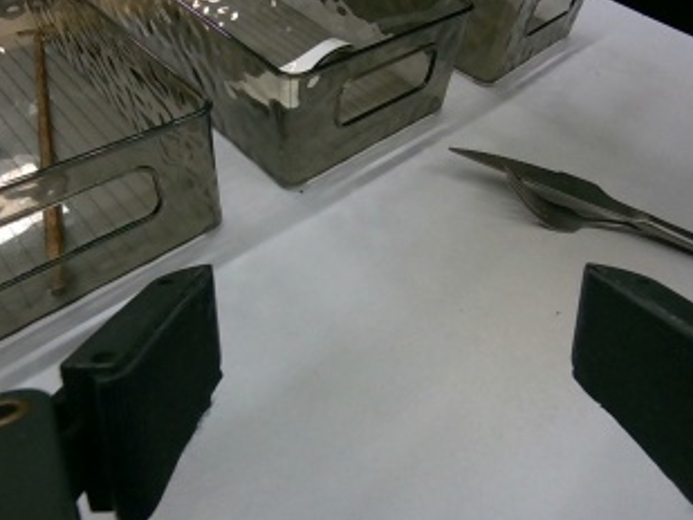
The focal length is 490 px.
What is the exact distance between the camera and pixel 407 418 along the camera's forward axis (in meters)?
0.215

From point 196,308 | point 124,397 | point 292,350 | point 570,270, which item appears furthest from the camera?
point 570,270

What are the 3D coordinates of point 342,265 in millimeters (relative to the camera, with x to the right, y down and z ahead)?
(-2, 3, 263)

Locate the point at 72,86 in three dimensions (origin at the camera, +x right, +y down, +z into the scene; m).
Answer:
(-0.187, -0.119, 0.336)

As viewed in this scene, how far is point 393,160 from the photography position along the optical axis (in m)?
0.321

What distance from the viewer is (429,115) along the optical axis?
35.5 centimetres

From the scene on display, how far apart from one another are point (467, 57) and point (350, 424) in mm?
305

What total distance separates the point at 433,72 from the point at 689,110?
9.59 inches

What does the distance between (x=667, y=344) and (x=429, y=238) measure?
21.0cm

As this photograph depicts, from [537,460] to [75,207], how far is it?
0.265 m

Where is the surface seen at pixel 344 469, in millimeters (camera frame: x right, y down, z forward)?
(-1, 86, 199)

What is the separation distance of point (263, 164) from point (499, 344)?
170 millimetres

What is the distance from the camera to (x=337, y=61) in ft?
0.806

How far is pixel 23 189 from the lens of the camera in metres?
0.178

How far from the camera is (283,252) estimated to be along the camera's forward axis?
0.266 m

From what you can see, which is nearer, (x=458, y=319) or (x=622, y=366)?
(x=622, y=366)

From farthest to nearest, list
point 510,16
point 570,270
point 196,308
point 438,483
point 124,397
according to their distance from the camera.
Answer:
point 510,16 > point 570,270 > point 438,483 > point 196,308 > point 124,397

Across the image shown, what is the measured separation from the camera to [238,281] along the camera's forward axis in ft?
0.825

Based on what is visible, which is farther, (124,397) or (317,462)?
(317,462)

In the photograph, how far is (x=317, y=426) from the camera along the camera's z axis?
209 mm

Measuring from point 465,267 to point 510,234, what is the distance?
42 mm

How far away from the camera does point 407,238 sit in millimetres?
280

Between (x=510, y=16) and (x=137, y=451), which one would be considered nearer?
(x=137, y=451)
